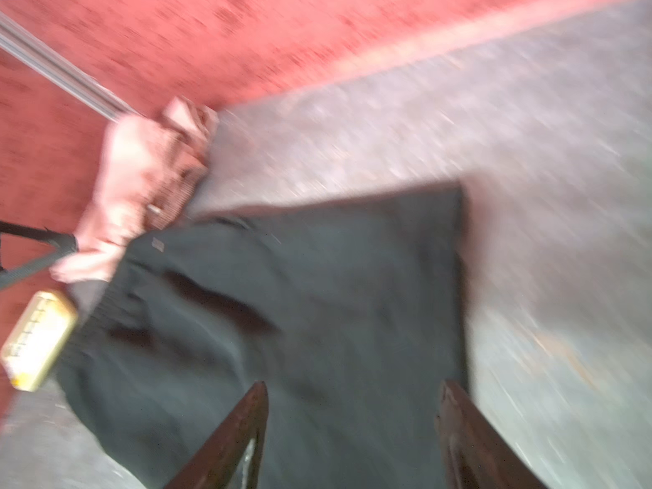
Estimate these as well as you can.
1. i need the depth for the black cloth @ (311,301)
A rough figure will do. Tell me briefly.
Around 267 mm.
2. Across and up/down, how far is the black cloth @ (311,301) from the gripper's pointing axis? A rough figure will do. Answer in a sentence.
Go 34 mm left and 82 mm down.
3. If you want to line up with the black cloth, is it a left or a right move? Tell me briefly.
left
